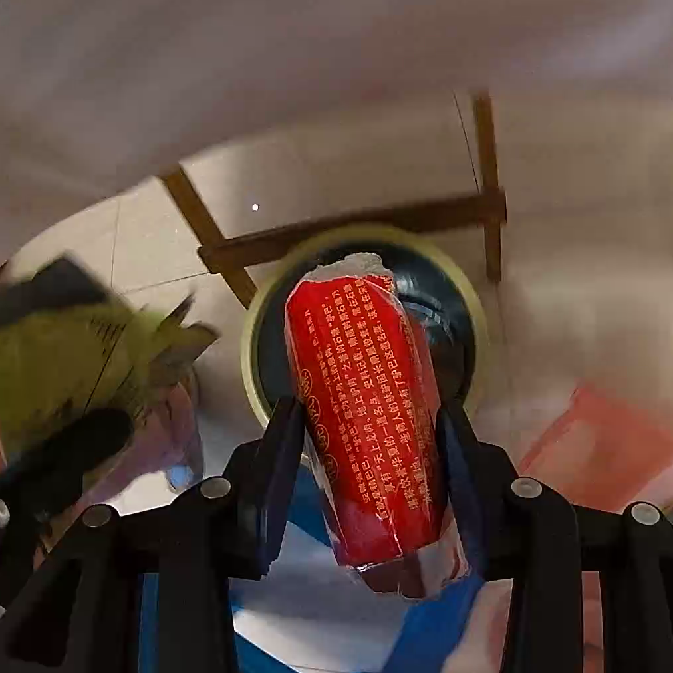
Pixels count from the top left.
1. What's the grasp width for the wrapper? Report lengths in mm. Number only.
34
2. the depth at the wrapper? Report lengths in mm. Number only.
108
